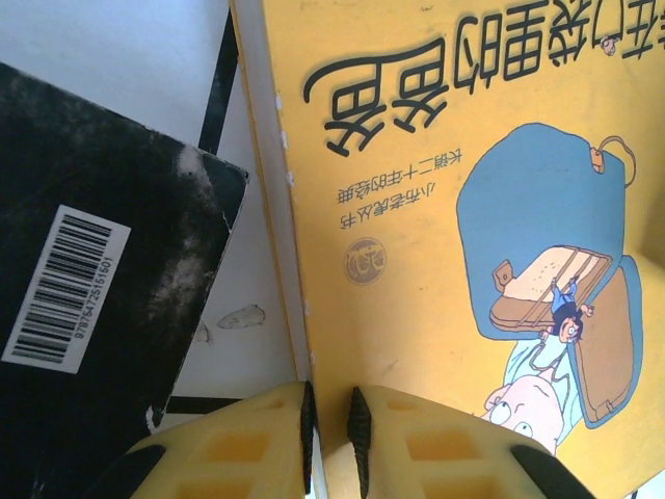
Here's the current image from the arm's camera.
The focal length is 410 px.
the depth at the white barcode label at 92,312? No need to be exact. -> 6 centimetres, roughly.
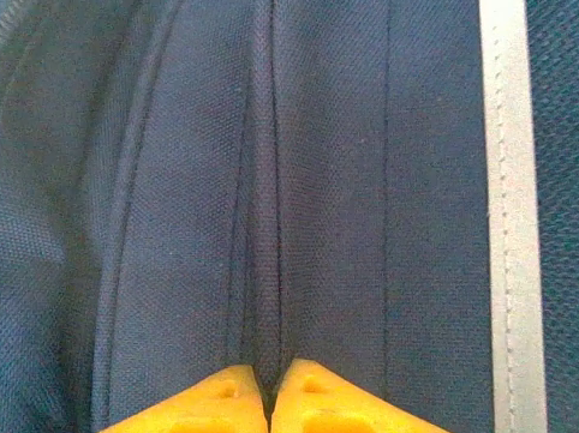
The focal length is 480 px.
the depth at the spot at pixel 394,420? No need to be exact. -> 7 centimetres, roughly.
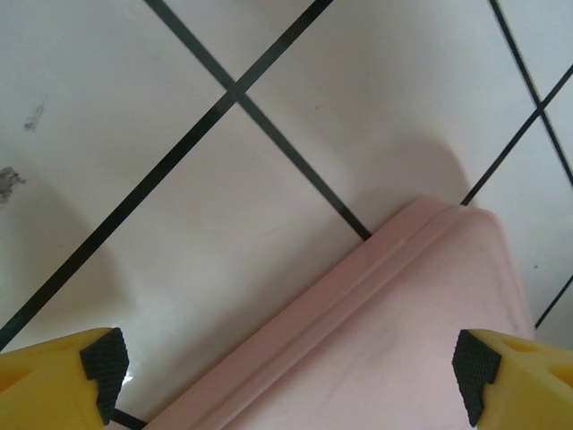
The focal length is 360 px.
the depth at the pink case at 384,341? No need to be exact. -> 11 centimetres, roughly.
